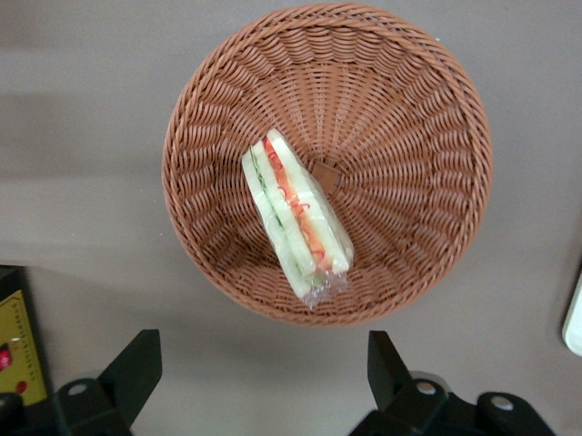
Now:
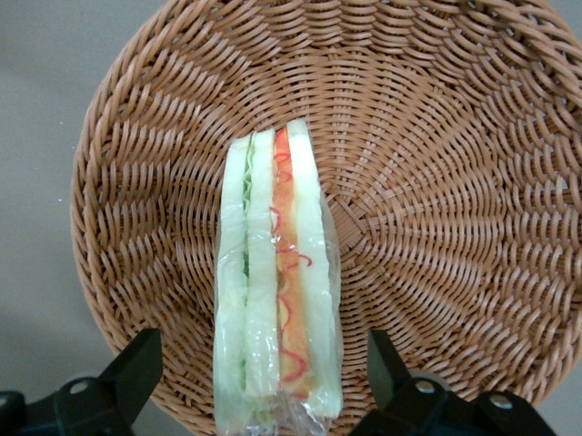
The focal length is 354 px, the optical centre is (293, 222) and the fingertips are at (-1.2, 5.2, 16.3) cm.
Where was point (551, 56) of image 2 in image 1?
[435, 64]
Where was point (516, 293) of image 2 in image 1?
[440, 206]
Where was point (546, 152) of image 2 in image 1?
[445, 115]
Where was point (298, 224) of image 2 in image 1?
[295, 189]
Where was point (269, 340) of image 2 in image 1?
[303, 249]
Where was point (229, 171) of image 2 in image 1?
[248, 175]
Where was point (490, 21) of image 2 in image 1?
[400, 48]
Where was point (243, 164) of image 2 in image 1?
[254, 169]
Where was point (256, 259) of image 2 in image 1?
[282, 216]
